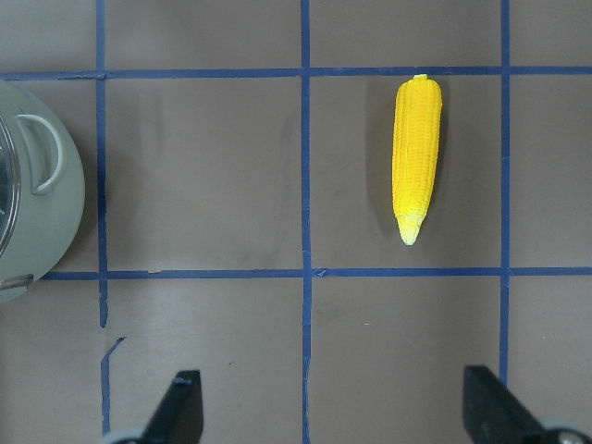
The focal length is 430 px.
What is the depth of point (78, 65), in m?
0.505
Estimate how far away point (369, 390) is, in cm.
52.2
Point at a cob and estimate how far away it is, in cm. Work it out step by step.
Location: (418, 104)
Endpoints: (406, 244), (421, 75)
Size in the image = √((421 - 406)² + (244 - 75)²) = 170 px
True size ≈ 18.7 cm
Distance from the camera = focal length · true size / size in the image = 430 · 18.7 / 170 = 47.3 cm
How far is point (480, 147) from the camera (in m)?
0.510
